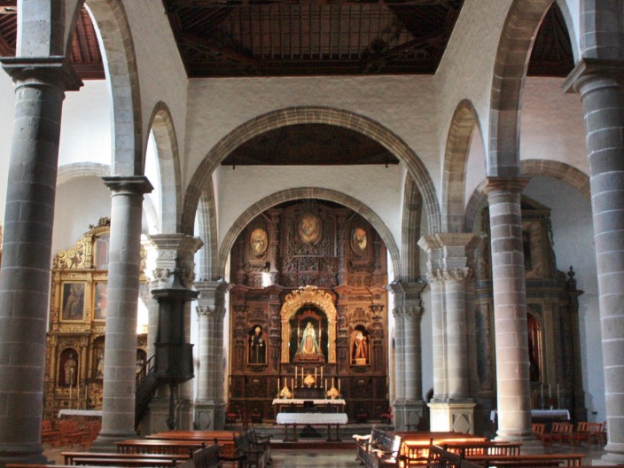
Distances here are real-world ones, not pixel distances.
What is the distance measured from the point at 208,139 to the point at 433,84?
5.74 metres

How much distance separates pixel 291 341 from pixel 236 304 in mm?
2622

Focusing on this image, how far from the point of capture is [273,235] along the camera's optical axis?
30989mm

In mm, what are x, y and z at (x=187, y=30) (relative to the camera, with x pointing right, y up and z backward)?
(-2831, 4621, -17477)

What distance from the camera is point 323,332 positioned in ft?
100

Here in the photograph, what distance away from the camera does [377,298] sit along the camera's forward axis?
30.4m

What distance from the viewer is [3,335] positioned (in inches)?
321

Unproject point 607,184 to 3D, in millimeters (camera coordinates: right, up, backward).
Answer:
(3359, 559, -8838)

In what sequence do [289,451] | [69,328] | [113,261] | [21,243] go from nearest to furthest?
1. [21,243]
2. [113,261]
3. [289,451]
4. [69,328]

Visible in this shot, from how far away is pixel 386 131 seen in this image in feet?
62.1

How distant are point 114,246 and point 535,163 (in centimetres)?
1113

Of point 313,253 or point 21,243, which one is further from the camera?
point 313,253

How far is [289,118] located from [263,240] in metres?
12.2

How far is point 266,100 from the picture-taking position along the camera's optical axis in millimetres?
19240

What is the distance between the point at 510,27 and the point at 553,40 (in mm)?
5900

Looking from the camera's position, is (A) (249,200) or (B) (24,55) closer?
(B) (24,55)

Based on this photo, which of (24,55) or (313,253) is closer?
(24,55)

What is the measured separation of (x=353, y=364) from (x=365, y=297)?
268cm

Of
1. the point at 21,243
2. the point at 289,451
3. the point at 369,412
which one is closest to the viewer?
the point at 21,243

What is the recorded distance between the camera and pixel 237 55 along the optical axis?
17983 millimetres

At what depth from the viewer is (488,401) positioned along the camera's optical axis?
24433 mm

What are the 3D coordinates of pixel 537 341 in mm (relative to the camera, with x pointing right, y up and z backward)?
(7442, -3556, -25565)

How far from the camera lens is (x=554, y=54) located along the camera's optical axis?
1852 centimetres
